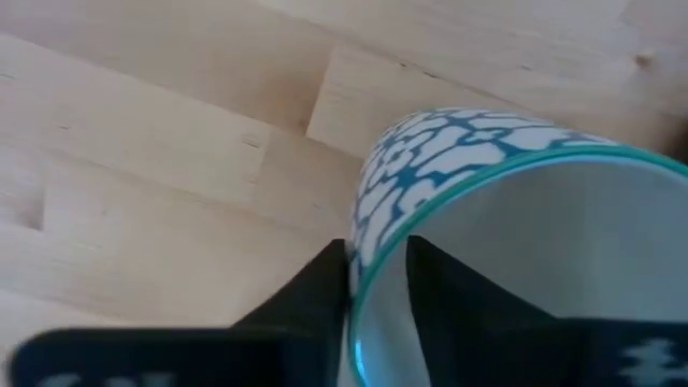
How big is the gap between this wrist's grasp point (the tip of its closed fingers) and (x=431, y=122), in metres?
0.05

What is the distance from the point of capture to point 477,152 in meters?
0.08

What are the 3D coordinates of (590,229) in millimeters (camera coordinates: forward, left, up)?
(115, -82, -12)

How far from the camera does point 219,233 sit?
0.606ft

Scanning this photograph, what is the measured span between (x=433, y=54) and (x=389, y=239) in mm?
110

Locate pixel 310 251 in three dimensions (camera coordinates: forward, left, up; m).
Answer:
(0.189, 0.018, -0.030)

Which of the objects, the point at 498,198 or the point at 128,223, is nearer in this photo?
the point at 498,198

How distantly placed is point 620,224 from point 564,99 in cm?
7.6

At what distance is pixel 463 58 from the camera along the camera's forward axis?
0.496 ft

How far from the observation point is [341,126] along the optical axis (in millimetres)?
163

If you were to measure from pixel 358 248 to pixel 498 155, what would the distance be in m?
0.04

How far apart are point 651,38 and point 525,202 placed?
0.09 m

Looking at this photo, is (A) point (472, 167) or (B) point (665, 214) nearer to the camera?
(A) point (472, 167)

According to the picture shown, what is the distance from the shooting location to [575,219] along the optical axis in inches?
4.66

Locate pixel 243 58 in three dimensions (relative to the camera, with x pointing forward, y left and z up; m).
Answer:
(0.151, 0.044, 0.059)

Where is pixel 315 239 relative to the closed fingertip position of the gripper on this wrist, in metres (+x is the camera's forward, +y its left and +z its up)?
(0.077, 0.026, -0.005)

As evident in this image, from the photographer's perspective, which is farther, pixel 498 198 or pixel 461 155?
pixel 498 198

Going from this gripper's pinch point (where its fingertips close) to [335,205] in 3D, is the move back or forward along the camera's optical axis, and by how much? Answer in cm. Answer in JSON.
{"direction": "forward", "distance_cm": 6.9}

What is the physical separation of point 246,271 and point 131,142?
0.09 metres

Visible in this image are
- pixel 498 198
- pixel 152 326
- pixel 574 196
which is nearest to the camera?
pixel 574 196

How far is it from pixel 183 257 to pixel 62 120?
0.283 ft

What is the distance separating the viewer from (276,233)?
0.606 ft

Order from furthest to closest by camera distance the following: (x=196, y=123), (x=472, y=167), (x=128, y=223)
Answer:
(x=128, y=223)
(x=196, y=123)
(x=472, y=167)

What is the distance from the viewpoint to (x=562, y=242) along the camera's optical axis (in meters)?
0.12

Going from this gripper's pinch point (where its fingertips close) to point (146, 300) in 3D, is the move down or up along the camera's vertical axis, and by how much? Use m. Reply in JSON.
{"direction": "down", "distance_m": 0.043}

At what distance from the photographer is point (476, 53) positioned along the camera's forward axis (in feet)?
0.49

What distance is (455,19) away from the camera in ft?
0.48
